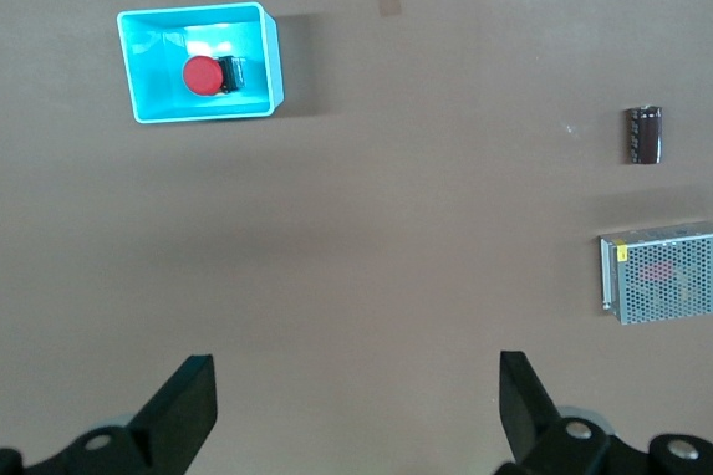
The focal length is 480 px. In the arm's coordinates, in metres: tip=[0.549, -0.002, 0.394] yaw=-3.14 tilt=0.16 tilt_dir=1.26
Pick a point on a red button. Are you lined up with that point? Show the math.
Red button: at (202, 76)
Spot straight below the gripper: (398, 153)
Gap right in the picture ≈ -0.186 m
Gap up in the picture ≈ 0.092 m
Picture right, in the arm's axes = (cos(yaw), sin(yaw)) = (cos(-3.14), sin(-3.14)) = (-1.000, -0.002)
Picture up, in the arm's axes = (-sin(yaw), cos(yaw)) = (0.002, -1.000)
Move = gap right × picture right + gap up × picture up = -0.186 × (-1.000, -0.002) + 0.092 × (0.002, -1.000) = (0.186, -0.092) m
New position = tip + move = (0.549, -0.002) + (0.186, -0.092) = (0.735, -0.094) m
Distance to move = √(0.186² + (-0.092)²) = 0.208 m
Lined up (within 0.02 m)? 0.208 ≥ 0.02, so no
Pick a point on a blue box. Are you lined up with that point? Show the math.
Blue box: at (271, 78)
Spot straight below the gripper: (398, 153)
Gap right in the picture ≈ -0.123 m
Gap up in the picture ≈ 0.088 m
Picture right, in the arm's axes = (cos(yaw), sin(yaw)) = (cos(-3.14), sin(-3.14)) = (-1.000, -0.002)
Picture up, in the arm's axes = (-sin(yaw), cos(yaw)) = (0.002, -1.000)
Move = gap right × picture right + gap up × picture up = -0.123 × (-1.000, -0.002) + 0.088 × (0.002, -1.000) = (0.123, -0.088) m
New position = tip + move = (0.549, -0.002) + (0.123, -0.088) = (0.672, -0.090) m
Distance to move = √(0.123² + (-0.088)²) = 0.151 m
Lined up (within 0.02 m)? 0.151 ≥ 0.02, so no
